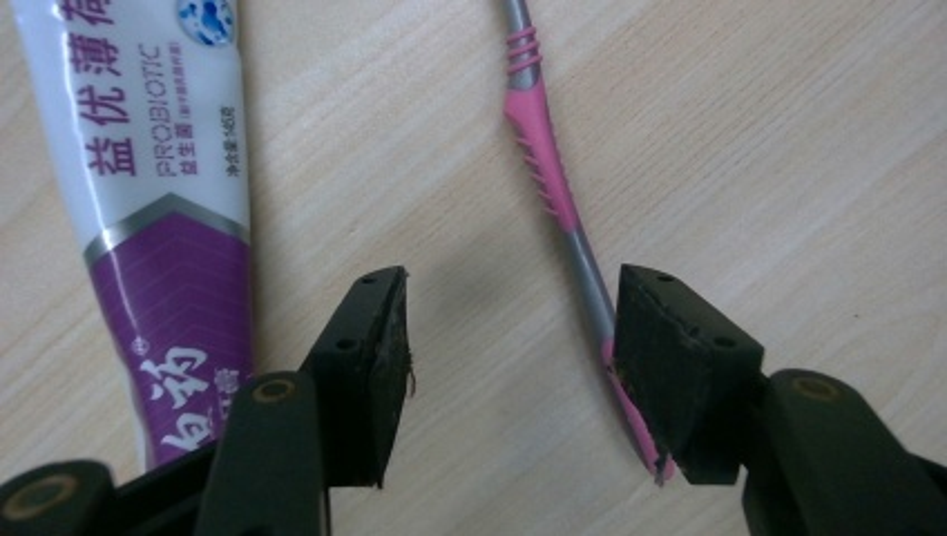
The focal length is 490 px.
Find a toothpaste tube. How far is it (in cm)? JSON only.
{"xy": [132, 59], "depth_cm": 10.2}
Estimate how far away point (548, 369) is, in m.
0.142
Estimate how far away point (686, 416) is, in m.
0.073
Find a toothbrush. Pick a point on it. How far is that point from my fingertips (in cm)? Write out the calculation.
Where the fingertips would meet: pixel (514, 300), depth ≈ 11.4 cm
Toothbrush: pixel (528, 110), depth ≈ 12.1 cm
Forward = object depth − fingertip depth = 12.1 − 11.4 = 0.7 cm
Right of the fingertips ≈ 0.4 cm
Down from the fingertips ≈ -4.7 cm
Distance = √(forward² + right² + down²) = √(0.7² + 0.4² + (-4.7)²) = 4.8 cm
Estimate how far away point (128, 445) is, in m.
0.137
